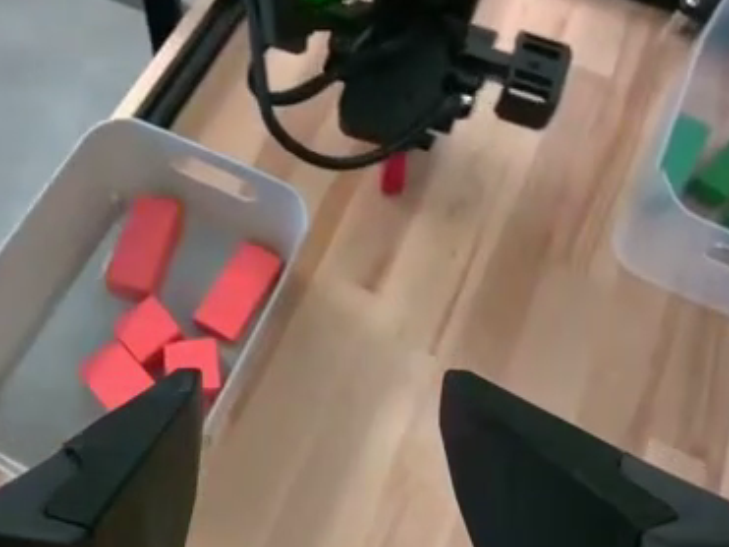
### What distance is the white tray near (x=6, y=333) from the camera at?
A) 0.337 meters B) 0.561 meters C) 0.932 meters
A

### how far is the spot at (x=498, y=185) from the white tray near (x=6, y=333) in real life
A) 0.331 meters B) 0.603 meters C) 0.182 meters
A

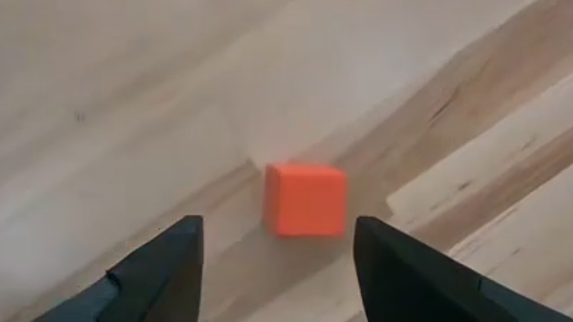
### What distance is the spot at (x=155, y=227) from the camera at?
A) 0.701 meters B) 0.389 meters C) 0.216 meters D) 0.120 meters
C

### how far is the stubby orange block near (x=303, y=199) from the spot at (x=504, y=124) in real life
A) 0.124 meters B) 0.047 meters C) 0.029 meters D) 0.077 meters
A

